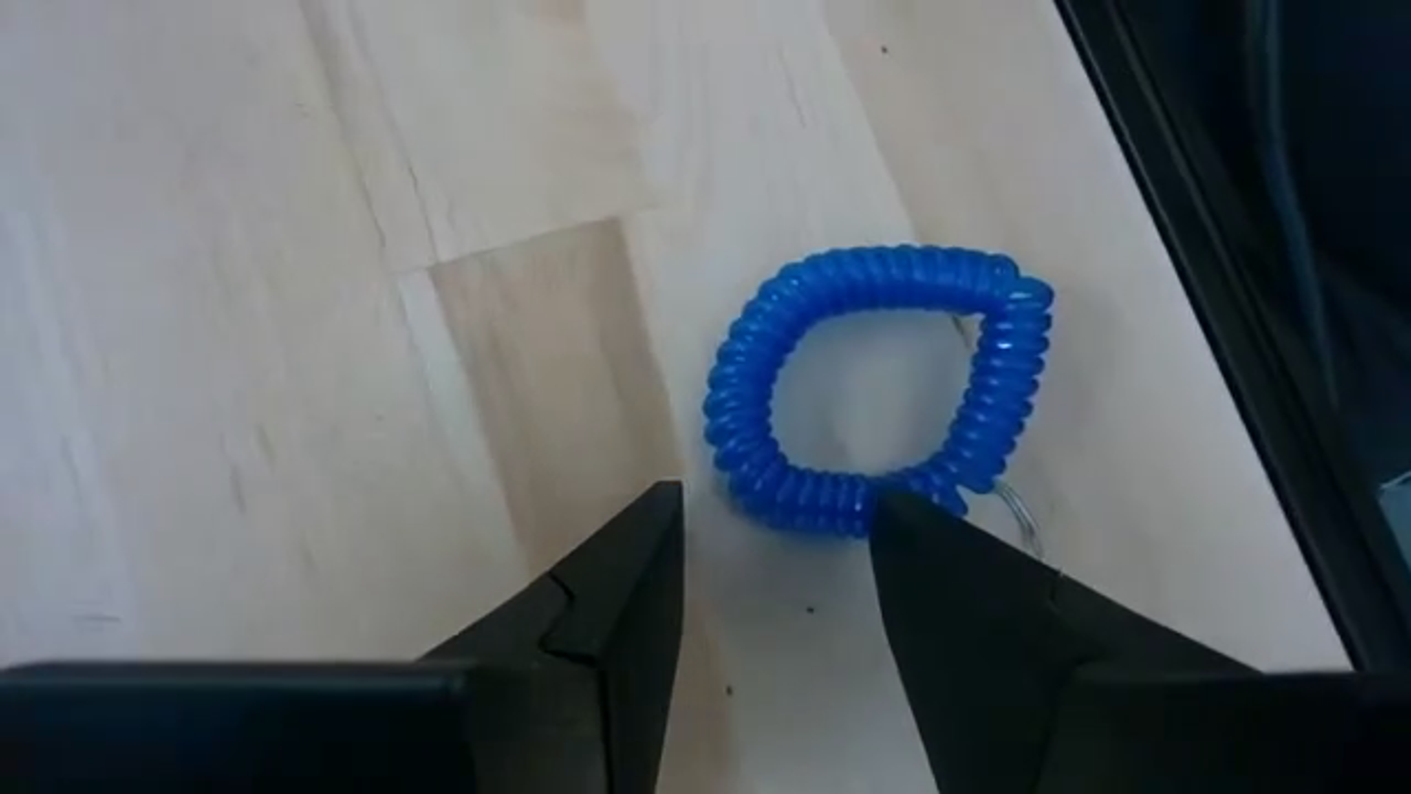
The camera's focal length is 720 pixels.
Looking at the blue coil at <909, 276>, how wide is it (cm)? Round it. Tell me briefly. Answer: In reality, the blue coil at <909, 276> is 5 cm wide.
